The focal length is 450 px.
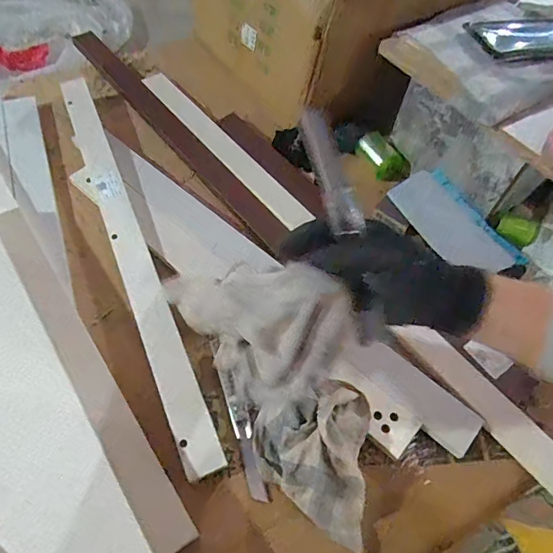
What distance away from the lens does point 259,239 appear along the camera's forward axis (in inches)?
29.08

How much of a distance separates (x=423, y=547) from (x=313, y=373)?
0.993ft

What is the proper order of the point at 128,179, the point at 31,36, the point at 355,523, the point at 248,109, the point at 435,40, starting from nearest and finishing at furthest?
the point at 355,523 → the point at 435,40 → the point at 128,179 → the point at 248,109 → the point at 31,36

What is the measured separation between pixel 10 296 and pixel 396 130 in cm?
66.6

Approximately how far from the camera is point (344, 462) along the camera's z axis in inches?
20.23

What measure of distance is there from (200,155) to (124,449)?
0.519 metres

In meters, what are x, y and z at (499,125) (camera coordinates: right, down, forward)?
(0.316, -0.213, 0.644)

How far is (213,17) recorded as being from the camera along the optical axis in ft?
2.931

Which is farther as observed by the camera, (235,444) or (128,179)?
(128,179)

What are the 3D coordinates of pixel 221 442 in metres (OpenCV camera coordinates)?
(-0.068, 0.208, 0.568)

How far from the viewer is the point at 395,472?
1.882 feet

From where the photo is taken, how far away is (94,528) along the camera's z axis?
0.443 m

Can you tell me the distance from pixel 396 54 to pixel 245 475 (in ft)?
2.158

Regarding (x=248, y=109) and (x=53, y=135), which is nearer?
(x=53, y=135)

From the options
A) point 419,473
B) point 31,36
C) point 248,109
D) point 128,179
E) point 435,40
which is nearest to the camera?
point 419,473

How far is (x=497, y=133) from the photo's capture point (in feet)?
2.131

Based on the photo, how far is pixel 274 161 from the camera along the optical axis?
32.71 inches

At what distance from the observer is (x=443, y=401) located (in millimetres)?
610

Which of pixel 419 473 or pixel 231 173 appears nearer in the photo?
pixel 419 473

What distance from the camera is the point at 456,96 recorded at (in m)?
0.659

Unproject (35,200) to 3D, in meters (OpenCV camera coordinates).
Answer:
(-0.389, -0.122, 0.735)

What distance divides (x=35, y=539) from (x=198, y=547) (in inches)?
6.72

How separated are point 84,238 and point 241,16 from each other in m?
0.505
